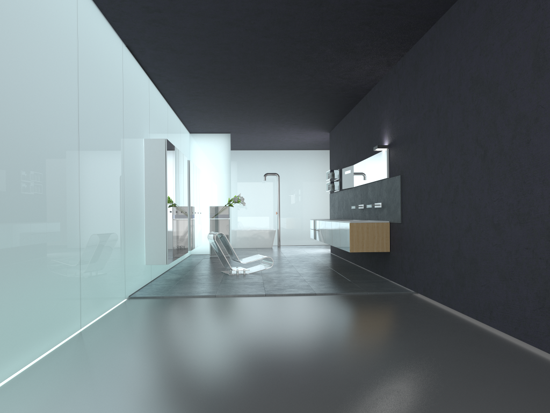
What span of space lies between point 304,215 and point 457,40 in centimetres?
1331

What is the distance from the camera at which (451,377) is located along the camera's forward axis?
3.57 metres

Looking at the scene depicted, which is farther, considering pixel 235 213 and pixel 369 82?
pixel 235 213

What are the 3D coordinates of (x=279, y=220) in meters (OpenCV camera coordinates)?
(0.15, 0.15, 18.05)

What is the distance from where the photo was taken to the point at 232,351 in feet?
14.2

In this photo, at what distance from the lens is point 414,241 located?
7.34 meters

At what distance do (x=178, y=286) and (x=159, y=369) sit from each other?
14.6ft

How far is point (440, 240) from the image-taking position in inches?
251

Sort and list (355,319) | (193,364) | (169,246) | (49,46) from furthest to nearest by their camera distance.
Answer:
(169,246) → (355,319) → (49,46) → (193,364)

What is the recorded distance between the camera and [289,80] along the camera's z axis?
9.15 metres

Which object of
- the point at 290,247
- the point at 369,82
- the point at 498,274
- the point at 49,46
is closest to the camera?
the point at 49,46

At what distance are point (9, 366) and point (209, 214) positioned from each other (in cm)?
1049

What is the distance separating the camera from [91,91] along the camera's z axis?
5596 mm

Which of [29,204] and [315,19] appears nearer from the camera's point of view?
[29,204]

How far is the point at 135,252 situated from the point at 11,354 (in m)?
4.01

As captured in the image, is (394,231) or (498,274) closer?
(498,274)

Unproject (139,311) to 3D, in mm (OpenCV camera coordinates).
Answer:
(-1755, 1224, 6162)

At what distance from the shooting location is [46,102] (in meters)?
4.36

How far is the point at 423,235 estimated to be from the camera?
22.9ft

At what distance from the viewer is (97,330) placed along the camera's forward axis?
5165 millimetres

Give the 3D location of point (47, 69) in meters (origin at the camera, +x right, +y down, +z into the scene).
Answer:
(-2.09, -1.35, 4.37)

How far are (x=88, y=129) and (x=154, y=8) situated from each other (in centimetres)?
175

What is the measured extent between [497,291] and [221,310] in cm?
328
